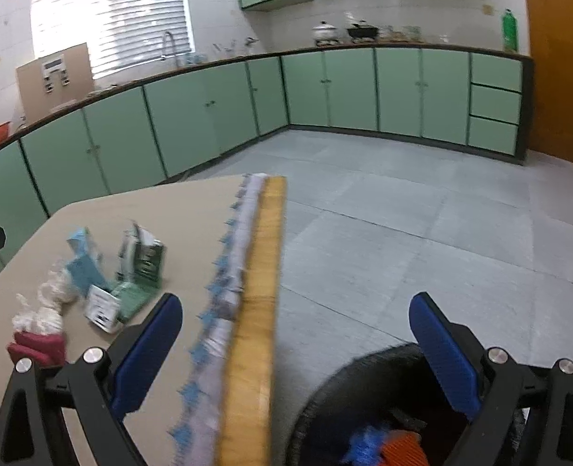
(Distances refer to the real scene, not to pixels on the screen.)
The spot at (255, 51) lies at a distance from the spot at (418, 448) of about 3.25 metres.
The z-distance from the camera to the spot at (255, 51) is 2.58 metres.
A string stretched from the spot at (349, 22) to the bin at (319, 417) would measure 2.90 metres.
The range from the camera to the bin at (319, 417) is 0.35 metres.
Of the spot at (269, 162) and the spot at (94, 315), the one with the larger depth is the spot at (269, 162).
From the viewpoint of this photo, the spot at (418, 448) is 0.38 metres away.
